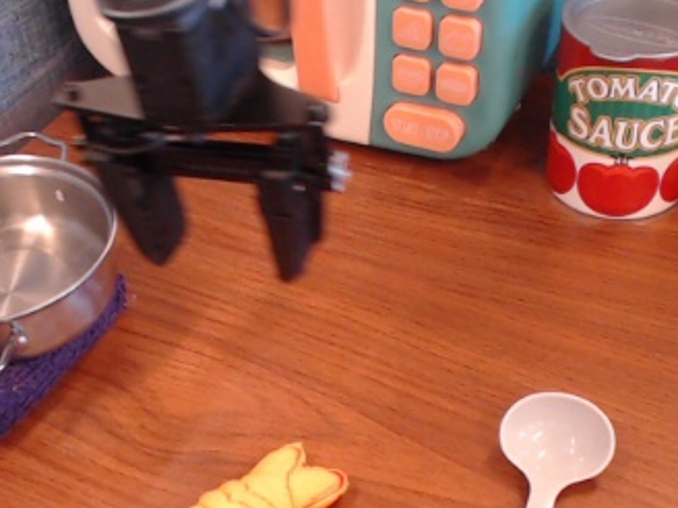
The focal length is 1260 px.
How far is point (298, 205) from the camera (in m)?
0.42
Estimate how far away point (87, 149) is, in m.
0.44
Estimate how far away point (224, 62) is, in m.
0.41
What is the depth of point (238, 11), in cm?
41.7
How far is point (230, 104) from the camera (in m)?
0.42
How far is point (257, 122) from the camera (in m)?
0.41
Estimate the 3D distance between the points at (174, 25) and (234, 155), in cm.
5.4
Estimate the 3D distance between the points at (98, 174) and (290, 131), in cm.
7.4
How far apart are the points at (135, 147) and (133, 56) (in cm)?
4.5
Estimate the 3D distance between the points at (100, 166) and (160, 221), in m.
0.04
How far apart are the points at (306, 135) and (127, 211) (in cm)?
7.7
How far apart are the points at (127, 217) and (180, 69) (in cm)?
7.4
